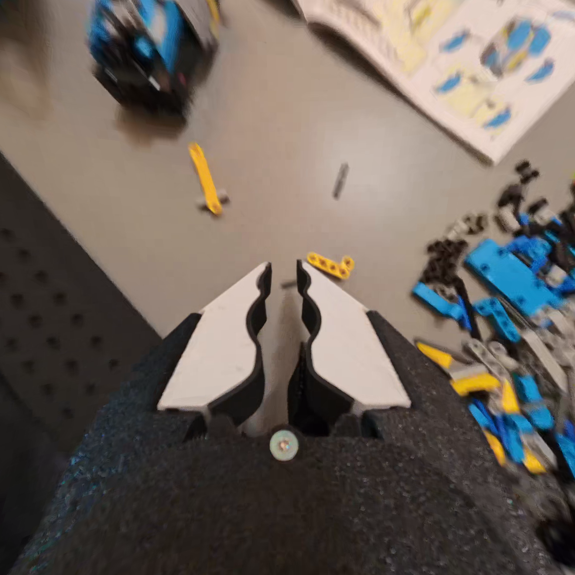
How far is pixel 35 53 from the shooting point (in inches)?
8.34

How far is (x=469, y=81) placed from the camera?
184 millimetres

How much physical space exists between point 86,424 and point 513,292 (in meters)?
0.304

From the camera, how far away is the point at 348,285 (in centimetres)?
18.3

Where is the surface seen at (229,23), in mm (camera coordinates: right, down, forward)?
(-48, -217, 204)

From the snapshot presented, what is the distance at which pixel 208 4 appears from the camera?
17.7cm

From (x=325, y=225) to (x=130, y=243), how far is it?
154mm

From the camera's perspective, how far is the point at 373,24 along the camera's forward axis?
0.599 ft

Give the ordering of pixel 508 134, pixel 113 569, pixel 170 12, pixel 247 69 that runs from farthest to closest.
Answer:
pixel 247 69 → pixel 508 134 → pixel 170 12 → pixel 113 569

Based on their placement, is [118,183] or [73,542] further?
[118,183]

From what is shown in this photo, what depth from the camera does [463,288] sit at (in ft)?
0.568

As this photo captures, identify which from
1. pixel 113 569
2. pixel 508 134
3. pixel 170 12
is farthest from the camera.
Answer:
pixel 508 134

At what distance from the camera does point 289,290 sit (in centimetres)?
18.5

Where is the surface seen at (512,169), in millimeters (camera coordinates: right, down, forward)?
(165, -86, 181)

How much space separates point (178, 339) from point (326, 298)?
5.8 cm

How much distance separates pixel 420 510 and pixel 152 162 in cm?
24.8

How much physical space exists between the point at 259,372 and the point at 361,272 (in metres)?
0.132

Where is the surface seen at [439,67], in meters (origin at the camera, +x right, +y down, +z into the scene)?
(0.114, -0.165, 0.185)

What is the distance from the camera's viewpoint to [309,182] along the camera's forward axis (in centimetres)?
19.0

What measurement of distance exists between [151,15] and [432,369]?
258 mm

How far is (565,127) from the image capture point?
0.180 metres

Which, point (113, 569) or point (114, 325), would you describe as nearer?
point (113, 569)

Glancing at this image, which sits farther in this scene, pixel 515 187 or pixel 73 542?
pixel 515 187
